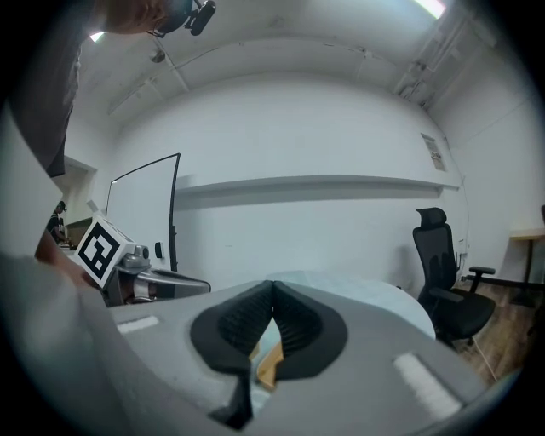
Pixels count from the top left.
less depth (the surface at column 161, row 245 vs the surface at column 209, row 195)	the surface at column 161, row 245
sensor-to-surface at column 222, row 193 distance	111.5 cm
the surface at column 372, row 163 z distance from camera	94.3 cm
viewer distance to the surface at column 372, row 140	98.0 cm
the surface at column 180, row 138 observed depth	106.8 cm
depth at the surface at column 281, row 266	101.6 cm
